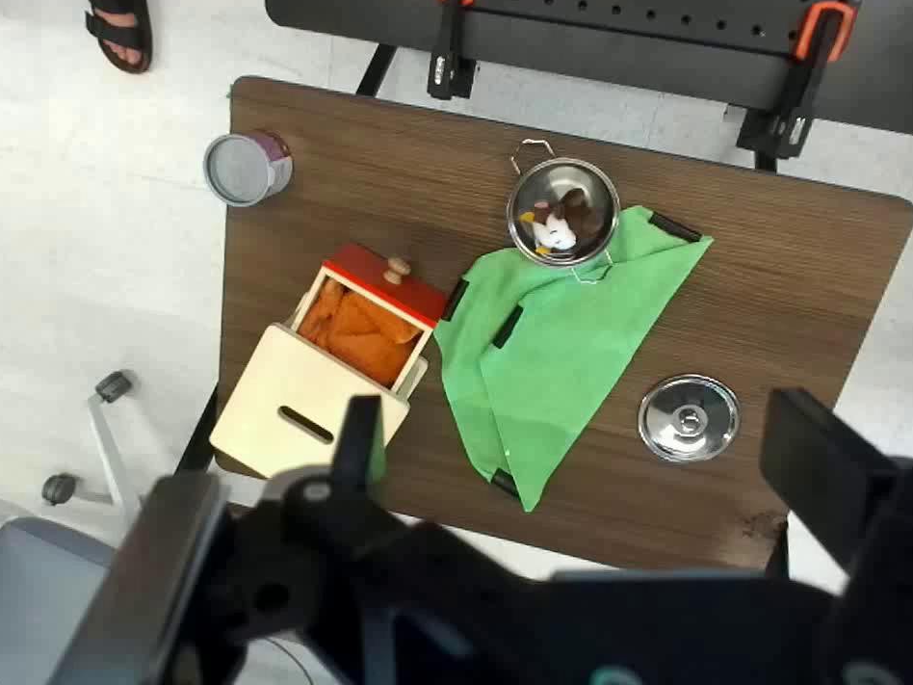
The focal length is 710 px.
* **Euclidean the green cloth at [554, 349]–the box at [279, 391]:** 0.269 metres
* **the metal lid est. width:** 0.098 metres
